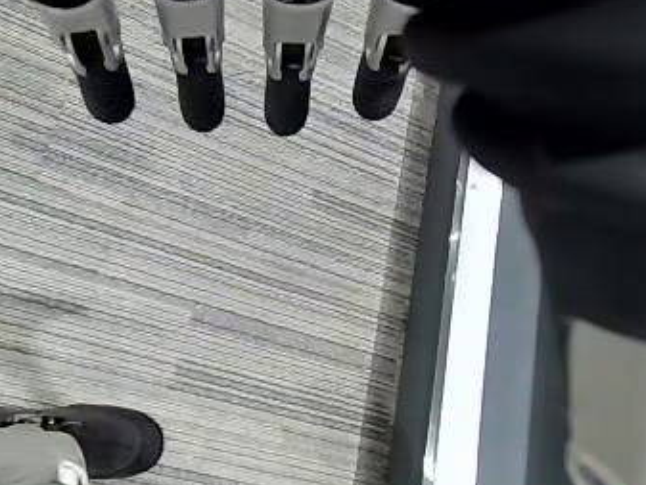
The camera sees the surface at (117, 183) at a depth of 61.8 centimeters.
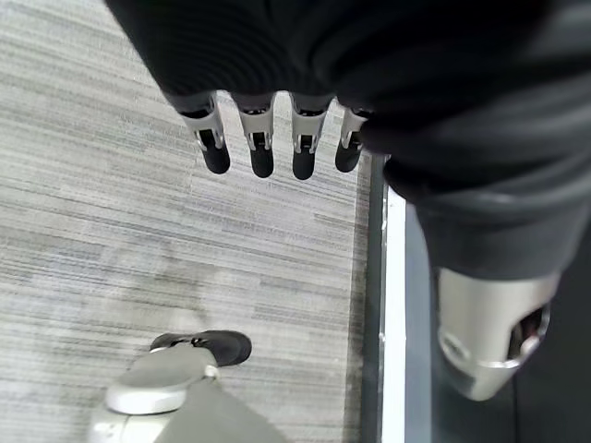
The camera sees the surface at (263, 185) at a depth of 69.3 centimeters.
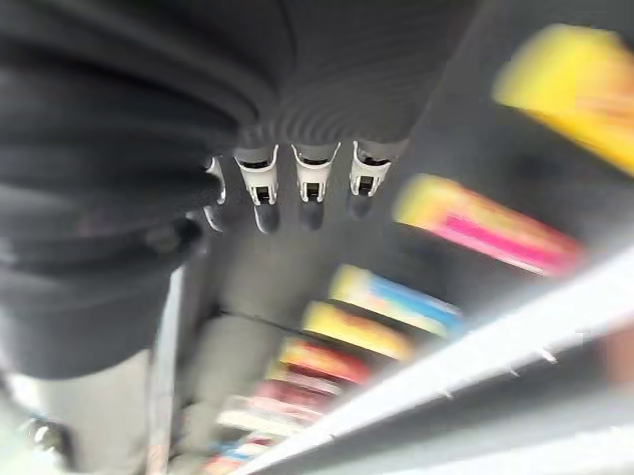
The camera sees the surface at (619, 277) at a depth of 36.1 centimeters.
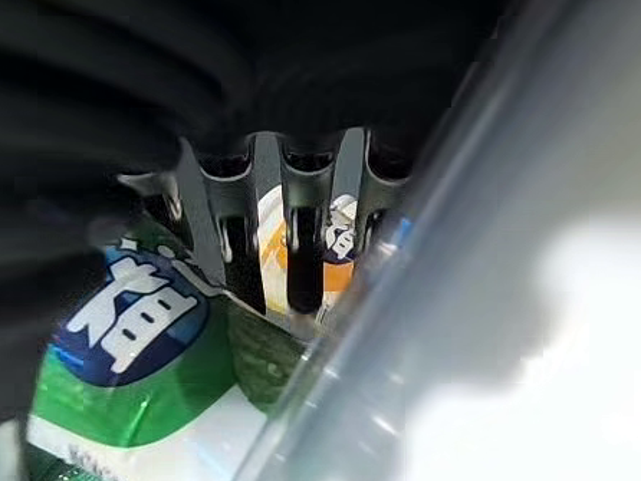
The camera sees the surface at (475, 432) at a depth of 8.5 centimeters.
